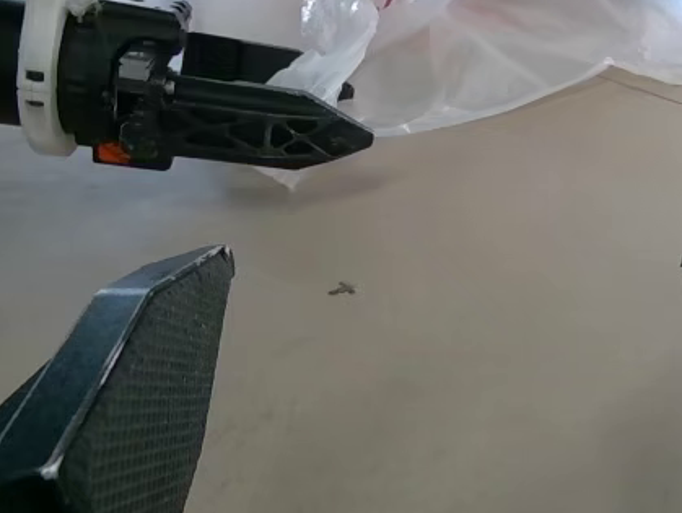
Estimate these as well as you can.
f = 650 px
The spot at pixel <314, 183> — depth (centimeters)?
26.4 cm.

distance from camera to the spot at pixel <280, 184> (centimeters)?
26.5 cm.

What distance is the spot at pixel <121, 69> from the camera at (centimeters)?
21.3 cm.

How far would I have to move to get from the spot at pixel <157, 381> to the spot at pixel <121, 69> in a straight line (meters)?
0.164 m.

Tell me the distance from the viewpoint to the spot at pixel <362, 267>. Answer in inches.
8.5 in.

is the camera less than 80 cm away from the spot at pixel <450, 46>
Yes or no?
Yes.

